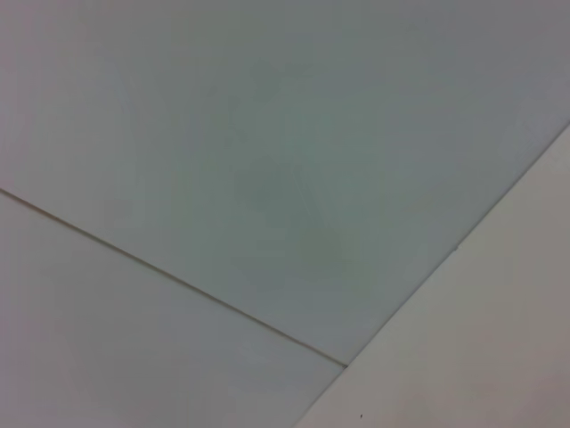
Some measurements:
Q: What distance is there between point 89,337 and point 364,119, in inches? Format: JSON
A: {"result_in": 11.9}
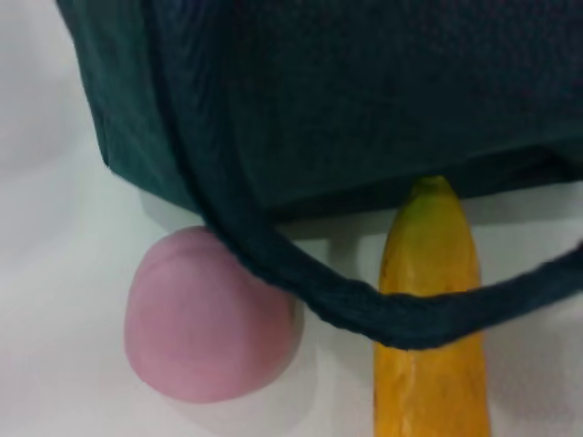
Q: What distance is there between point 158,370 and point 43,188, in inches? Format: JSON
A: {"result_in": 5.0}
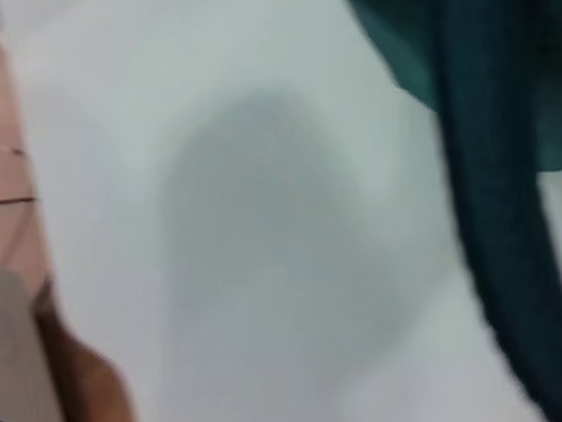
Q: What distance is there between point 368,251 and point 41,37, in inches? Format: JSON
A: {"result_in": 10.1}
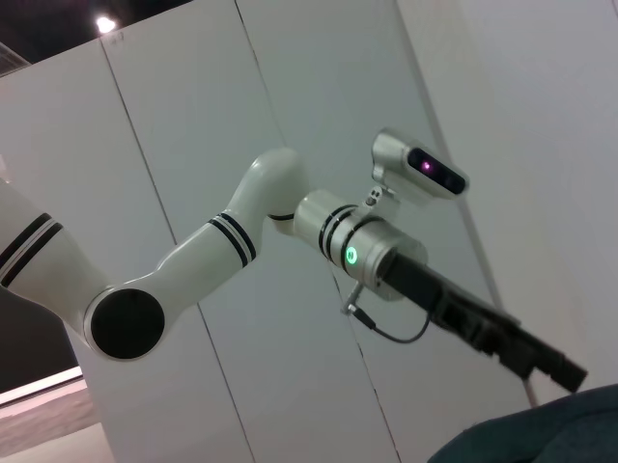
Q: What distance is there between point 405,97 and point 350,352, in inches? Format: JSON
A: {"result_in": 24.7}
